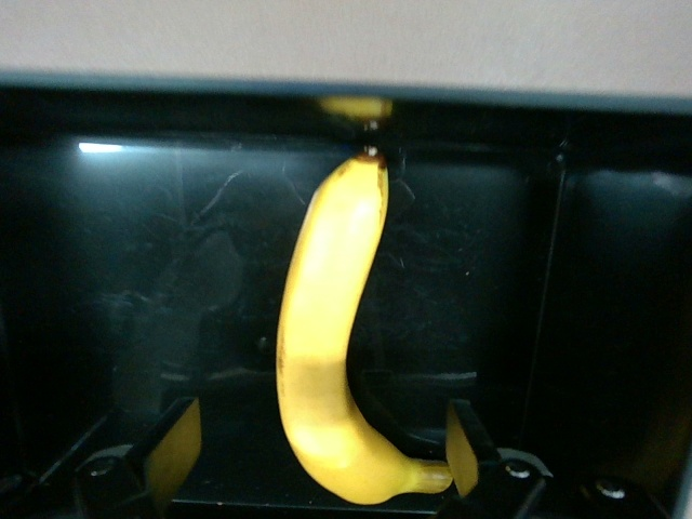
Compute the distance from the fingertips to the banana @ [347, 456]. In cm, please. Answer: 5.4
